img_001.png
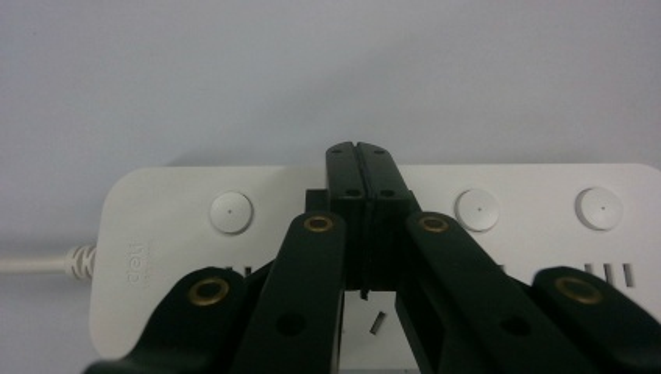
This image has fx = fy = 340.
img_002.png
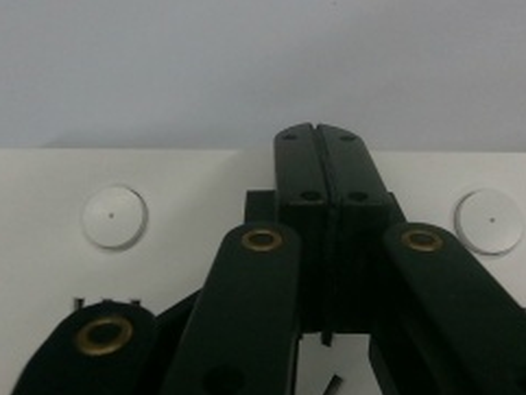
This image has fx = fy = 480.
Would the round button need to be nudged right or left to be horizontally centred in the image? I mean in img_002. Left.
